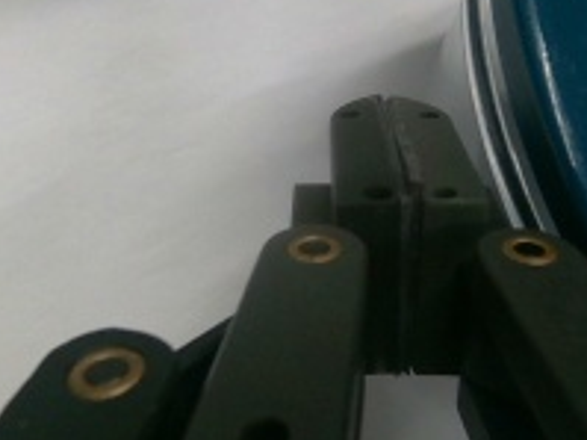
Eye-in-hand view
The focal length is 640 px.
Prompt: Need depth of the surface at (467, 214) from the camera.
Response: about 0.08 m

Prompt: The surface at (331, 355) is how far from the camera?
Response: about 0.06 m

Prompt: Check whether the distance from the camera to the surface at (564, 36) is below 0.19 m.
Response: yes

Prompt: Work out how far the surface at (544, 341) is from the surface at (564, 36).
Response: about 0.04 m

Prompt: Is the surface at (544, 341) at less than 0.03 m from the camera?
Response: no

